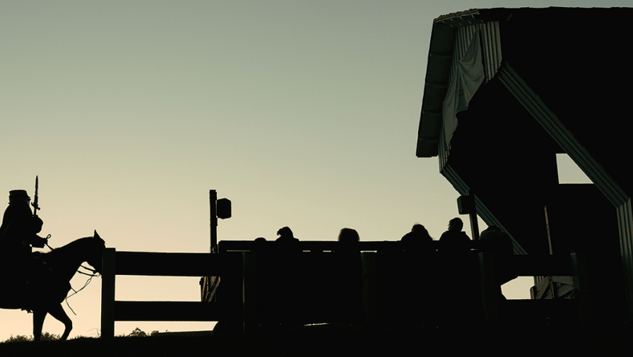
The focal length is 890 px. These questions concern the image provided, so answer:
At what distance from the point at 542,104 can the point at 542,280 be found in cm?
806

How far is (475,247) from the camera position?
1635 centimetres

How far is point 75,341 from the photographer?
12362 mm

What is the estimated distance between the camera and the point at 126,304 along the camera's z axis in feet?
41.9

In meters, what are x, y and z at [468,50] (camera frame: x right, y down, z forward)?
(3.03, -2.55, 17.76)

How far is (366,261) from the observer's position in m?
13.4

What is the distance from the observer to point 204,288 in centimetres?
1817

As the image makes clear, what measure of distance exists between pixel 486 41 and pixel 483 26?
34cm

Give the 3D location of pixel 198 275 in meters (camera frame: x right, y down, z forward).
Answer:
(-1.74, 1.42, 13.15)

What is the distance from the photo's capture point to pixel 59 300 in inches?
667

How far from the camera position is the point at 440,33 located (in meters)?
19.8

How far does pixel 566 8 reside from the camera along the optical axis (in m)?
15.6

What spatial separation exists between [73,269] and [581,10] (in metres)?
10.6

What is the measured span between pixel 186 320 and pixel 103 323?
120 cm

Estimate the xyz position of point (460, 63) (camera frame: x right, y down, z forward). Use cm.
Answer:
(300, -239, 1864)

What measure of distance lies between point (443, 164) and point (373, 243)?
6.93 m

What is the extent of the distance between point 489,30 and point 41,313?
9.82 meters

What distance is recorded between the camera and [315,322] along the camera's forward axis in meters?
13.2
